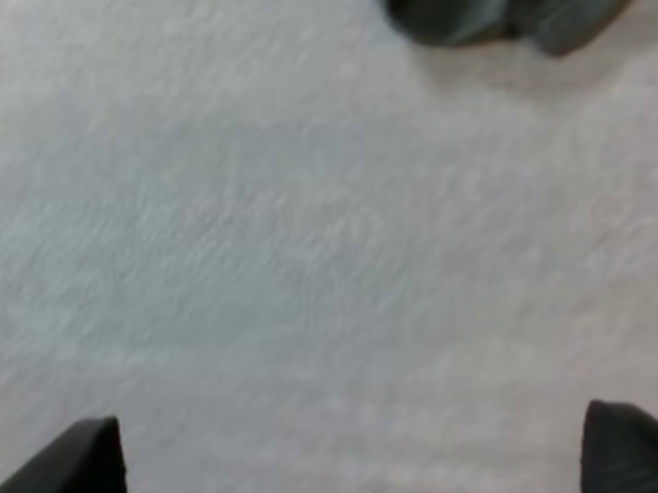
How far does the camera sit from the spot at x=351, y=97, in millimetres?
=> I'd say 477 millimetres.
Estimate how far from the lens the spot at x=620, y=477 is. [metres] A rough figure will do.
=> Approximately 0.10 metres.
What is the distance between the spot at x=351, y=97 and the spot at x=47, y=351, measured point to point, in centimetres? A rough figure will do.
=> Around 21 centimetres.
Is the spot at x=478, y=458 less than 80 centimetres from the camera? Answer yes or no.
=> yes
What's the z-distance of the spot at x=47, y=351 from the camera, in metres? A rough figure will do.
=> That's 0.47 metres.
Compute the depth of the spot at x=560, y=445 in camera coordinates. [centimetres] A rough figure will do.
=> It's about 37 centimetres away.
